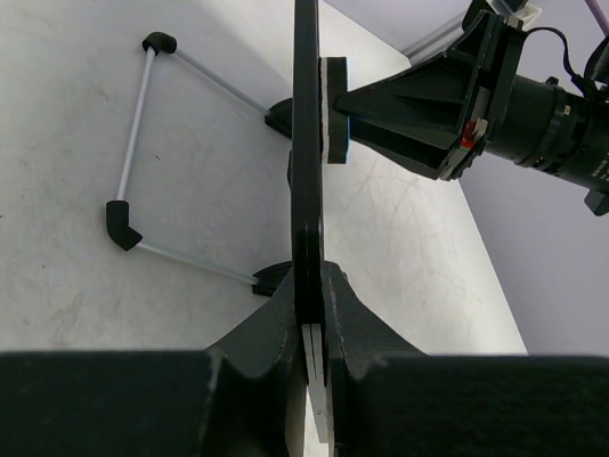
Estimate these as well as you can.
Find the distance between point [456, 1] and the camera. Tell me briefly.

Maybe 27.5 in.

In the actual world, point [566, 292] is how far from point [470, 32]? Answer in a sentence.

They're about 22.9 in apart.

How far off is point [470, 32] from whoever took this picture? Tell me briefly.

About 10.9 in from the camera.

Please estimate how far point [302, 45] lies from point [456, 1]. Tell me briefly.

Close to 28.4 in.

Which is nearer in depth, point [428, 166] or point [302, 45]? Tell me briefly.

Looks like point [302, 45].

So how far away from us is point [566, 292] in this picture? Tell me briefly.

About 27.6 in from the camera.

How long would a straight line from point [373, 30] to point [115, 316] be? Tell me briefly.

Close to 25.6 in.

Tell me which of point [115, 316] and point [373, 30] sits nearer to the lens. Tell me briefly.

Point [115, 316], it seems.

